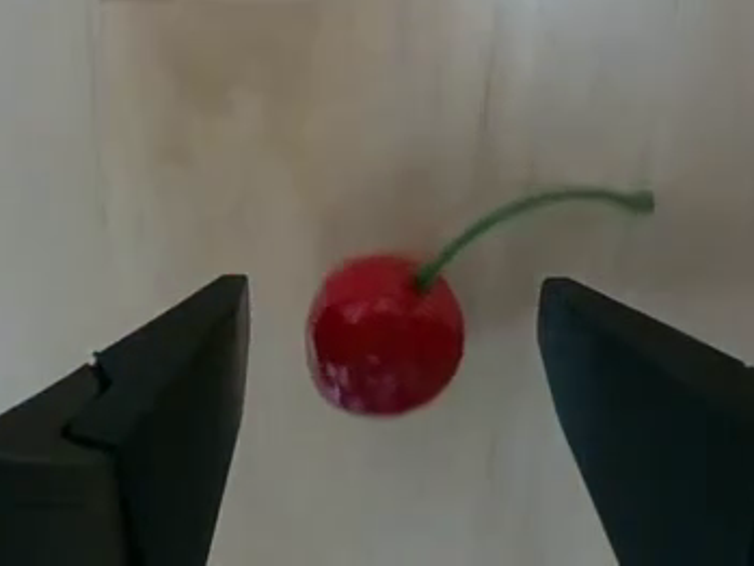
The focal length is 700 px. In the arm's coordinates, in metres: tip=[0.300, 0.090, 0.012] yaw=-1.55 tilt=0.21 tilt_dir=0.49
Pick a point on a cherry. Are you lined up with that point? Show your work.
Cherry: at (385, 333)
Spot straight below the gripper: (398, 275)
Gap right in the picture ~ -0.002 m
Gap up in the picture ~ -0.009 m
Picture right, in the arm's axes = (cos(yaw), sin(yaw)) = (cos(-1.55), sin(-1.55)) = (0.021, -1.000)
Picture up, in the arm's axes = (-sin(yaw), cos(yaw)) = (1.000, 0.021)
Move = gap right * picture right + gap up * picture up = -0.002 * (0.021, -1.000) + (-0.009) * (1.000, 0.021) = (-0.009, 0.002) m
Goal = tip + move = (0.300, 0.090) + (-0.009, 0.002) = (0.291, 0.092) m
Distance to move = sqrt((-0.009)**2 + 0.002**2) = 0.009 m
Lined up (within 0.02 m)? 0.009 < 0.02, so yes
